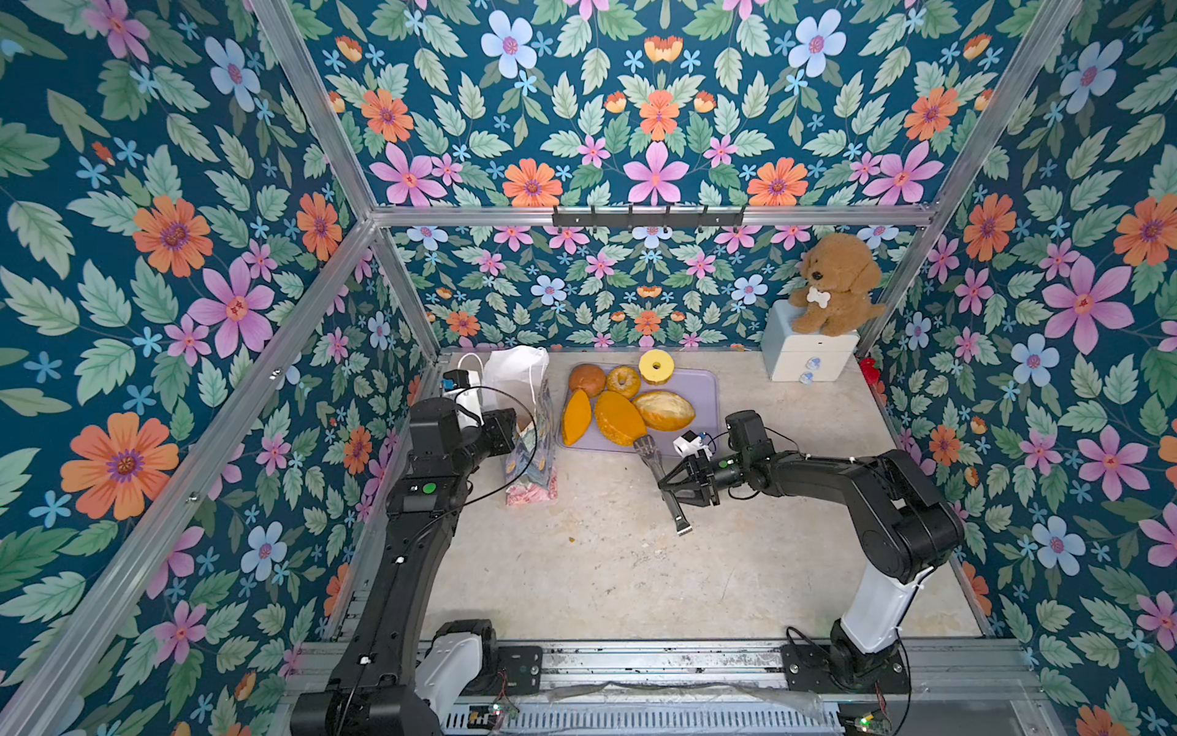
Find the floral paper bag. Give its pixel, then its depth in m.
(520, 378), 0.909 m
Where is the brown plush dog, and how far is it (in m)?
(842, 284), 0.927 m
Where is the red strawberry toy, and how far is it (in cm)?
(872, 375), 119.3 cm
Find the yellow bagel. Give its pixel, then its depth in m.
(624, 379), 1.132 m
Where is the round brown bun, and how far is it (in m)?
(585, 377), 1.094 m
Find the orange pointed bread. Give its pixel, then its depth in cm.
(577, 420), 104.9 cm
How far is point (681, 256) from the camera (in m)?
1.05
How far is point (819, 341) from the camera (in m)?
1.05
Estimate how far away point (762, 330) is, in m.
1.21
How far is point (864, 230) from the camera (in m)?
1.00
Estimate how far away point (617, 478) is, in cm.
98.9
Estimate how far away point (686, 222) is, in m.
0.94
